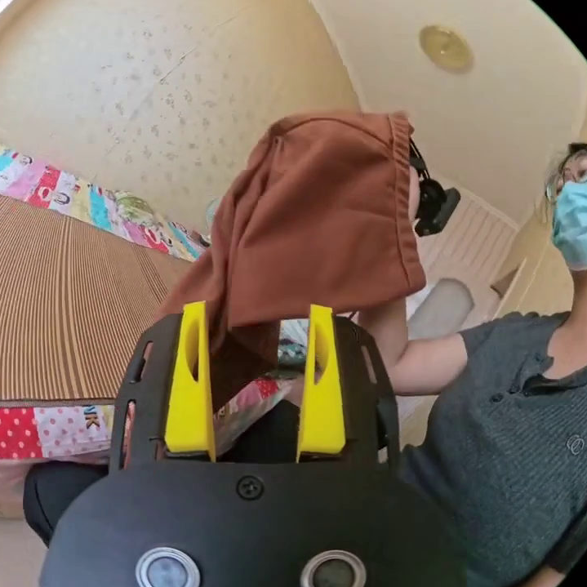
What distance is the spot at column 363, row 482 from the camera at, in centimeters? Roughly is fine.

5

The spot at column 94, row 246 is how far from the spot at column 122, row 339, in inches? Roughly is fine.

20

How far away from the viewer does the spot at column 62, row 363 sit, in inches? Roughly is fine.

11

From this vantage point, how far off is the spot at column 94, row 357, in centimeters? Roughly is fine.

36

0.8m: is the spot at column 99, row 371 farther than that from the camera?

No

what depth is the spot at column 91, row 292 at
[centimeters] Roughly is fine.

50

